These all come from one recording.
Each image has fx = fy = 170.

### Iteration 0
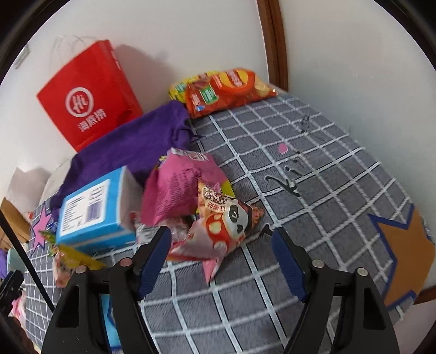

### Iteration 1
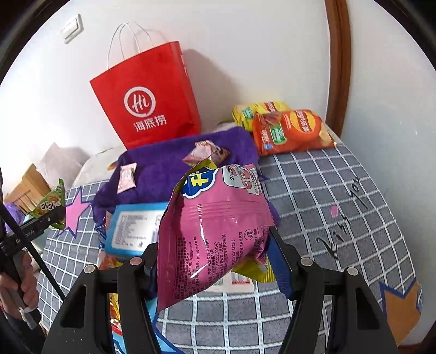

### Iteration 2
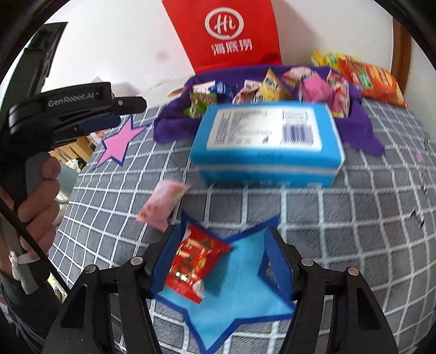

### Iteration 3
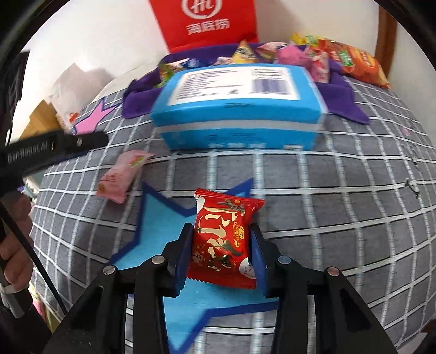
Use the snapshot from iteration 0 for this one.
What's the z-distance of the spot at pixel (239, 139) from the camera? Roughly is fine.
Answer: ~0.26 metres
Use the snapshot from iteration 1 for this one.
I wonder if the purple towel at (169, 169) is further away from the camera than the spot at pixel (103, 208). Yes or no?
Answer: yes
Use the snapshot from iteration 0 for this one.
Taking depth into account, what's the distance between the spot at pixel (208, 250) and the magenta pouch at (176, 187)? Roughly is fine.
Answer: ~0.07 metres
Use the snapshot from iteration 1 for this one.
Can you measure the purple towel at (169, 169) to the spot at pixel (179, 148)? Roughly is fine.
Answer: ~0.06 metres
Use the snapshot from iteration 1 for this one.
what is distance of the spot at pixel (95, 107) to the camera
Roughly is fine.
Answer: ~0.41 metres
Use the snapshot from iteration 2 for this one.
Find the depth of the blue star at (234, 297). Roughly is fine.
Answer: ~0.13 metres
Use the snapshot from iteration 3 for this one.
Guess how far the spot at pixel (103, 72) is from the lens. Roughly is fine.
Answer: ~0.40 metres
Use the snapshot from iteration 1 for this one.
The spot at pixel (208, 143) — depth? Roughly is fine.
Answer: ~0.32 metres
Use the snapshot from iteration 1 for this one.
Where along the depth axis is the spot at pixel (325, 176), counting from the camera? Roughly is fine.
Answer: ~0.29 metres
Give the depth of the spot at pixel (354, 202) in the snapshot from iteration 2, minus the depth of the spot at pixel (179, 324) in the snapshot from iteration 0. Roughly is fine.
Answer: 0.03 metres
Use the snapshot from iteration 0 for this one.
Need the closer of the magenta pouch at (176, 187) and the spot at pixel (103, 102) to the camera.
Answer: the magenta pouch at (176, 187)
